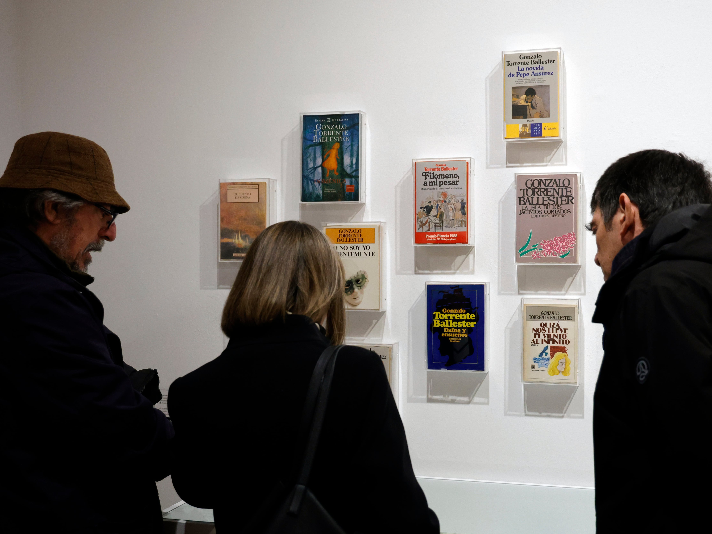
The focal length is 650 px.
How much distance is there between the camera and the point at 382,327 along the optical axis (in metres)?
2.46

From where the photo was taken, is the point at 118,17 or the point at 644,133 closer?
the point at 644,133

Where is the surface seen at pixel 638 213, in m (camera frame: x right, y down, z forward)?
(0.63, -0.12, 1.46)

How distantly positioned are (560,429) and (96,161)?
175 centimetres

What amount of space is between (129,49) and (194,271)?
97cm

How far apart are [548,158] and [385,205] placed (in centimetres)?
61

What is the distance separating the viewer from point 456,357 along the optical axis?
7.72 feet

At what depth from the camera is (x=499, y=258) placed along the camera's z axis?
7.77 feet

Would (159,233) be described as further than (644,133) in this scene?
Yes

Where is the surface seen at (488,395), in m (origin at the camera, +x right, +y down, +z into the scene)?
(0.48, 0.47, 2.37)

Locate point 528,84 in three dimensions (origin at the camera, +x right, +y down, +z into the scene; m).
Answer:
(0.60, -0.64, 2.29)

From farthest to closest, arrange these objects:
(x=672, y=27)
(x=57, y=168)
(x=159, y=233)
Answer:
(x=159, y=233), (x=672, y=27), (x=57, y=168)

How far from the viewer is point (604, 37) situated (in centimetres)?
229

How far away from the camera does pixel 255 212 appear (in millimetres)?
2514

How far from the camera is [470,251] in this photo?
238 centimetres

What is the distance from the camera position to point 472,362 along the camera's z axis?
234cm

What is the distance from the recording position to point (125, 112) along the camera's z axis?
2.69 meters

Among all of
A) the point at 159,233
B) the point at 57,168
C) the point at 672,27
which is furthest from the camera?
the point at 159,233

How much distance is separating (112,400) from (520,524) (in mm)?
1261

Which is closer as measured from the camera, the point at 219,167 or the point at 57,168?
the point at 57,168

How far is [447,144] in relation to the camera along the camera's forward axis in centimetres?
241

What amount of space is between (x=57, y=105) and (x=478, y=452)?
223cm

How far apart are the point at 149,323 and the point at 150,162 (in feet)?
2.17
